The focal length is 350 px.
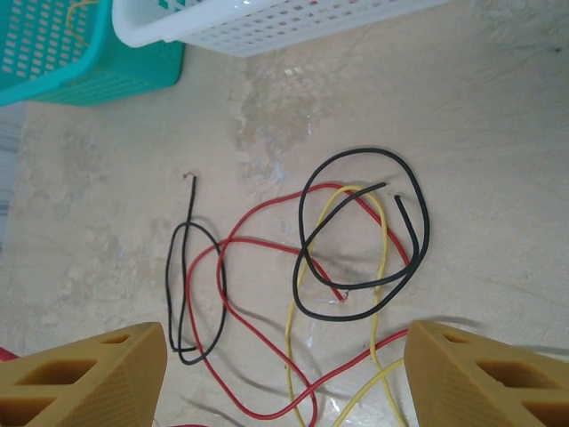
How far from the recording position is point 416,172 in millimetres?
229

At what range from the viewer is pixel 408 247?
0.739 ft

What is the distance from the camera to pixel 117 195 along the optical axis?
0.411 meters

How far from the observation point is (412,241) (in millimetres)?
216

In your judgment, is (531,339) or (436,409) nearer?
(436,409)

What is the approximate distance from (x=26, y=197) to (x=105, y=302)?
282mm

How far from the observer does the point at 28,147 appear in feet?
1.863

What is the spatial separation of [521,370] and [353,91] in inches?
8.87

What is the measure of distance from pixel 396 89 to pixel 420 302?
0.143 meters

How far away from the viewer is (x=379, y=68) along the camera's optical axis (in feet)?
0.824

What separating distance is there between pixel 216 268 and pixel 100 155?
254 mm

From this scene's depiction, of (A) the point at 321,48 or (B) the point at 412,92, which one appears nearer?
(B) the point at 412,92

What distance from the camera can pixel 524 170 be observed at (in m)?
0.196

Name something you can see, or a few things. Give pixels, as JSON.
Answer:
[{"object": "red cable", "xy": [258, 242]}, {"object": "yellow cable", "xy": [288, 329]}]

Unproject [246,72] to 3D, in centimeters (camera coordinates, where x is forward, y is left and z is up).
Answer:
(32.2, 3.3, 12.8)

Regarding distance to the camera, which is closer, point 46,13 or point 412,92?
point 412,92

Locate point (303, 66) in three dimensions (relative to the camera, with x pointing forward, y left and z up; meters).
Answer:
(0.288, -0.017, 0.120)

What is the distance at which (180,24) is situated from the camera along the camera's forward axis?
0.213 meters
